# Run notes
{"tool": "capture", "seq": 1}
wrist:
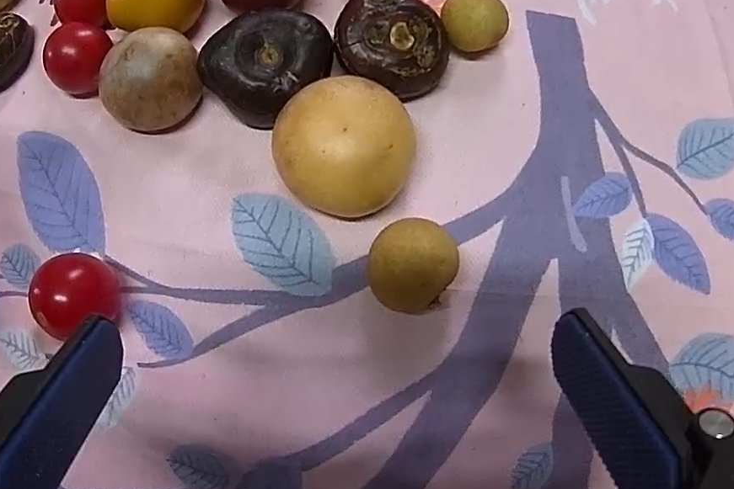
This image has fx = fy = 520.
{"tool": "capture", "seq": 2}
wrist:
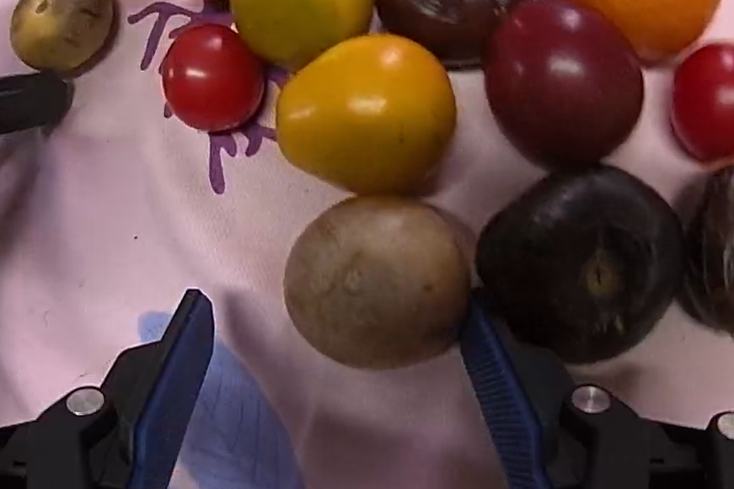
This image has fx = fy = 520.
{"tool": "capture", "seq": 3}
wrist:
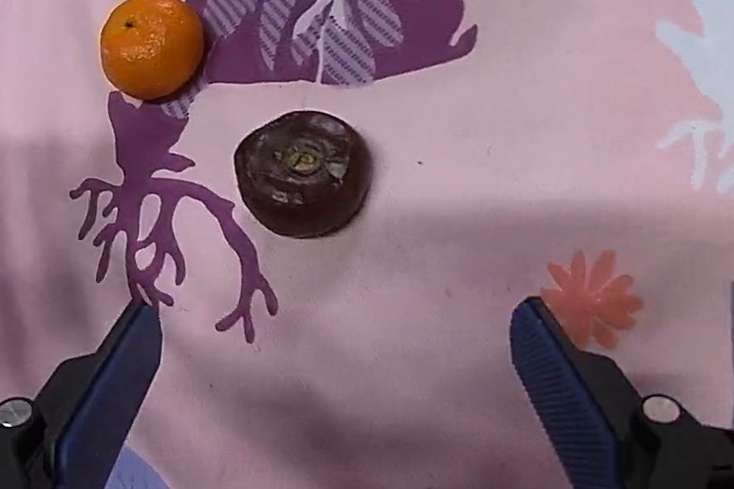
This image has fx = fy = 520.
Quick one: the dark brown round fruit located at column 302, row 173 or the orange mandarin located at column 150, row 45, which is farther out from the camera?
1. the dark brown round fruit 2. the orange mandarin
2

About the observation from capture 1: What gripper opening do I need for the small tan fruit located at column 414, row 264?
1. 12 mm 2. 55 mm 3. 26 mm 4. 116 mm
3

